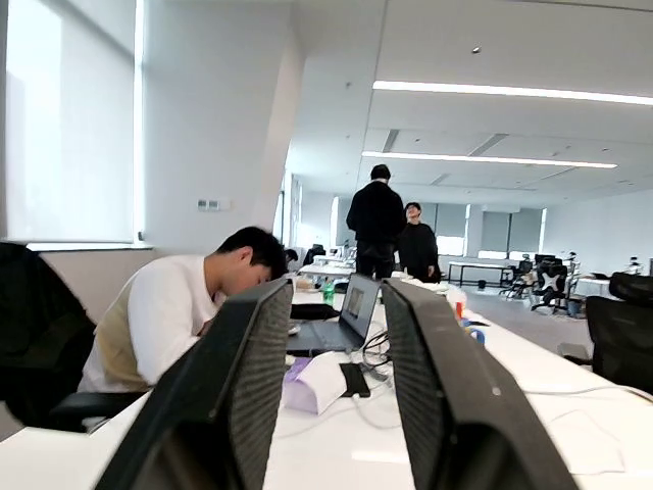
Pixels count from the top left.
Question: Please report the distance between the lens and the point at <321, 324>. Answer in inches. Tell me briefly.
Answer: The depth of the point at <321, 324> is 49.6 inches.

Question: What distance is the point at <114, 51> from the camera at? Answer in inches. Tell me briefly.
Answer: The camera sees the point at <114, 51> at a depth of 79.6 inches.

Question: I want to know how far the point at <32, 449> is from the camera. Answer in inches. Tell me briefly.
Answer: The estimated depth of the point at <32, 449> from the camera is 18.0 inches.

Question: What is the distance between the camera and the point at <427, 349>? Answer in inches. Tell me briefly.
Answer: The depth of the point at <427, 349> is 2.4 inches.

